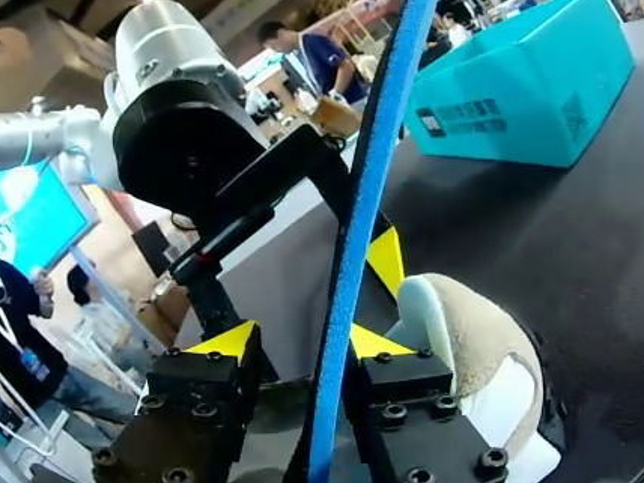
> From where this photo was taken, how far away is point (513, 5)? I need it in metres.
2.881
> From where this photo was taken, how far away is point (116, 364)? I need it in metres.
1.604
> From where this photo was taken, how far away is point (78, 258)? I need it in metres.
1.156
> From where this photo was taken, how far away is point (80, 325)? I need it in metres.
1.264
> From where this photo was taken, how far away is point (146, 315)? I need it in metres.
1.664
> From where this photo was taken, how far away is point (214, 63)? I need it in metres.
0.198
